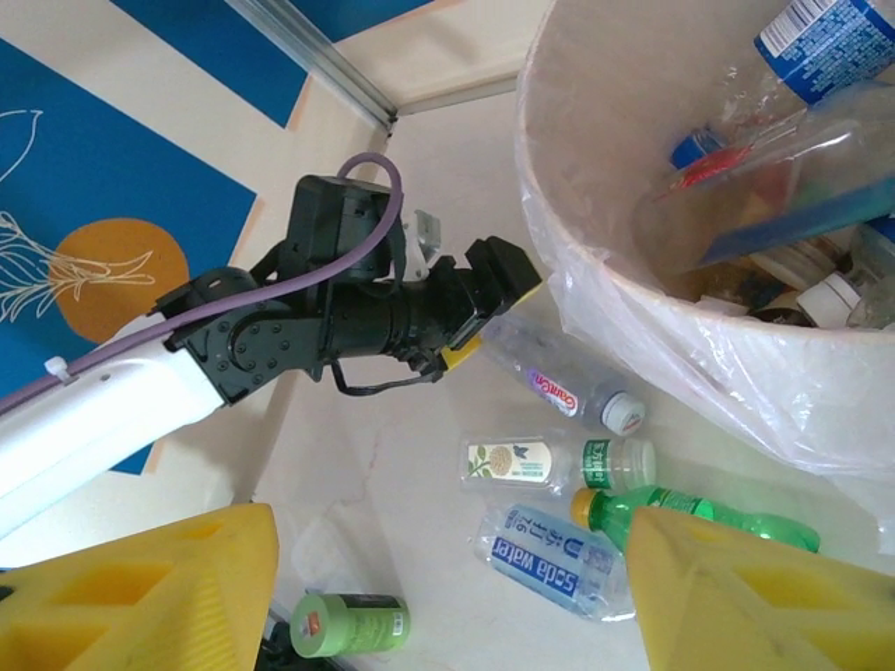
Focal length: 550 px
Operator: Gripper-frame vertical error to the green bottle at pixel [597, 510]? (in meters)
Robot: Down 0.233 meters
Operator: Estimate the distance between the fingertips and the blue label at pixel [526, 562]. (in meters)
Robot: About 0.361 meters
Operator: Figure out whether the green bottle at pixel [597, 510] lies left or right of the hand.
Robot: Right
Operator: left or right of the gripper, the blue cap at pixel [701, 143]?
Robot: Right
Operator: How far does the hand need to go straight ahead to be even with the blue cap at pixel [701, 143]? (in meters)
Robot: About 0.273 meters
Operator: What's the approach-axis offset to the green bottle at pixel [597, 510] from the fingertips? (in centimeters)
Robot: About 24.3 centimeters
